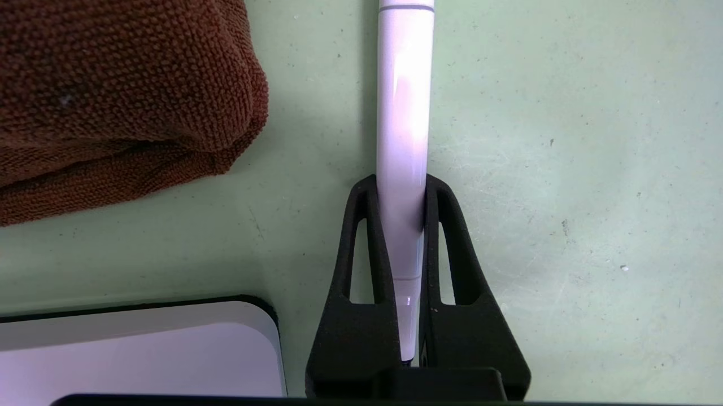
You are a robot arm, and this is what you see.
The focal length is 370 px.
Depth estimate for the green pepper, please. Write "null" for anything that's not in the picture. null
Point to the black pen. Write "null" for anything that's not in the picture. null
